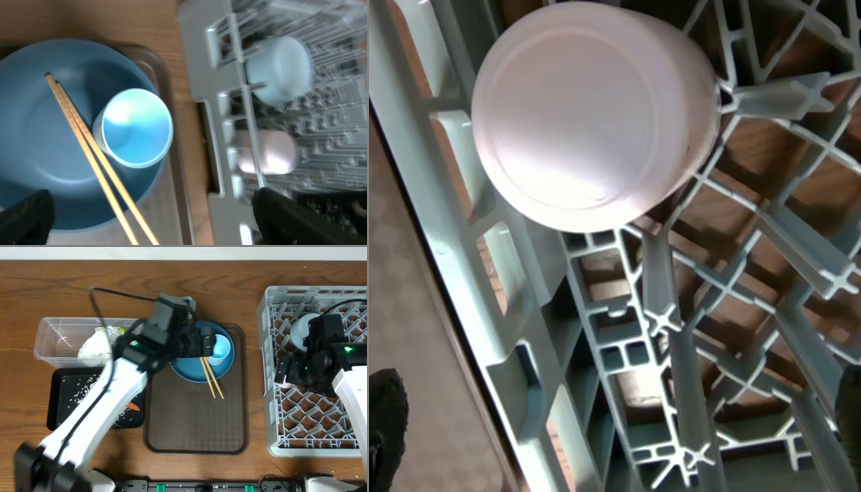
Relative to the gripper, the small bowl at 279,65 is on the right.
The off-center distance of the blue dish at 0,150 from the gripper centerline is 0.154 m to the left.
Ignoring sideways offset, the small bowl at 279,65 is ahead of the fingertips along the gripper's pointing direction by 0.263 m.
Along the tool axis, the blue dish at 0,150 sits beyond the tool tip by 0.117 m.
